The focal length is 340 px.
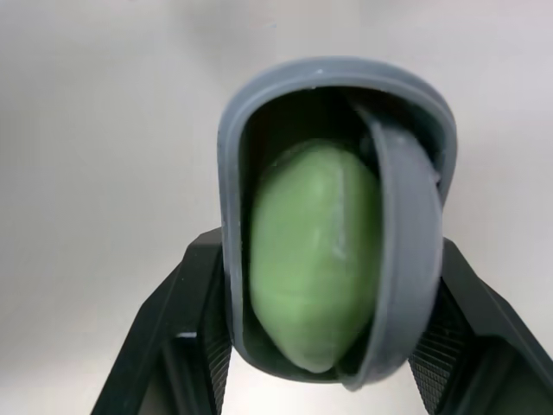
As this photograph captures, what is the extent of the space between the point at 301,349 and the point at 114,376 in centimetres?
3.2

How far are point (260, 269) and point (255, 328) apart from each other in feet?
0.049

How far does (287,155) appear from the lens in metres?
0.060

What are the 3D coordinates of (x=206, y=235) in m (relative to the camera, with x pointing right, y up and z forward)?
(-0.016, -0.006, 0.074)

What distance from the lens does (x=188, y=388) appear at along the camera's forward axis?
0.198ft

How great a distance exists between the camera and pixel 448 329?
61 millimetres

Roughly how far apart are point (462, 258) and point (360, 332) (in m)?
0.028

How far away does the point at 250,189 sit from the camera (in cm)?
6.3

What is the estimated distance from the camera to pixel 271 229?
5.8cm

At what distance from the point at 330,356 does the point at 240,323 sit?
0.018 m

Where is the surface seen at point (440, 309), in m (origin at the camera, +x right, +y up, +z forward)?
(0.030, -0.019, 0.063)

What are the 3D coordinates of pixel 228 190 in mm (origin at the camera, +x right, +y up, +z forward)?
(-8, 3, 58)

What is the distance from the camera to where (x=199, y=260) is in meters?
0.065

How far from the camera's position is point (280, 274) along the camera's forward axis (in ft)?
0.189

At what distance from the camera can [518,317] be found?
2.39 inches

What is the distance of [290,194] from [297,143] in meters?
0.010

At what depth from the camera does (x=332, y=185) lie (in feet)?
0.176
